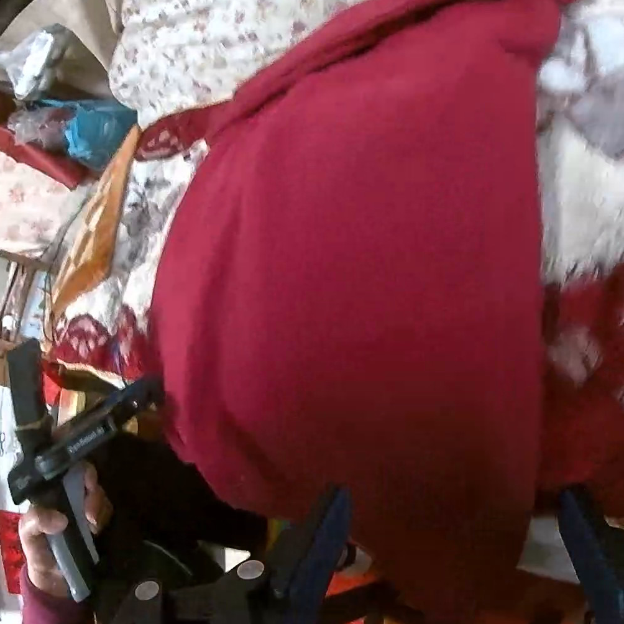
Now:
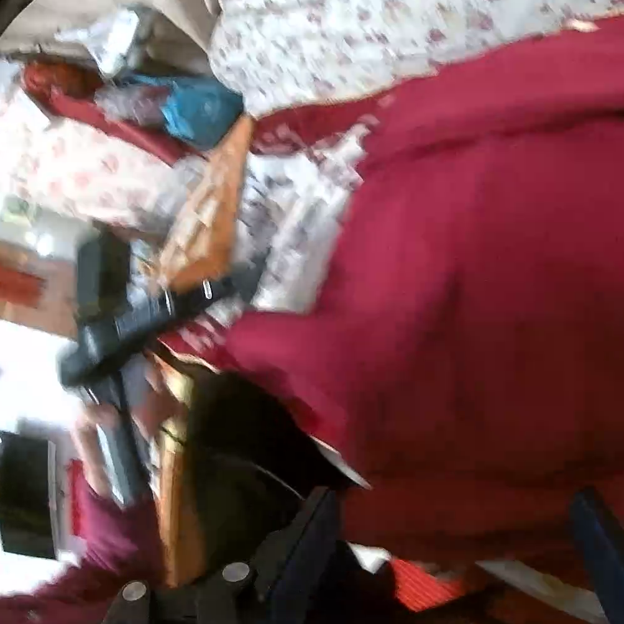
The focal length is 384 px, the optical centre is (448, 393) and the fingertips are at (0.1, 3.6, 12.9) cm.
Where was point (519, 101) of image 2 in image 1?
[328, 36]
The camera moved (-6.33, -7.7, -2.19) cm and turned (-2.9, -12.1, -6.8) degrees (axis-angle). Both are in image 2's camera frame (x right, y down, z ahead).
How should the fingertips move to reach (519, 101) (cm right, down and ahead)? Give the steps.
In image 1: (328, 36)
Lens distortion: too large to triangulate
Estimated depth ≈ 18.8 cm
Right of the camera ≈ 4.5 cm
Down from the camera ≈ -18.5 cm
From the fingertips = (right, down, depth) - fingertips = (4.5, -18.5, 18.8) - (0.1, 3.6, 12.9) = (4.4, -22.1, 5.9) cm
Between the fingers? no
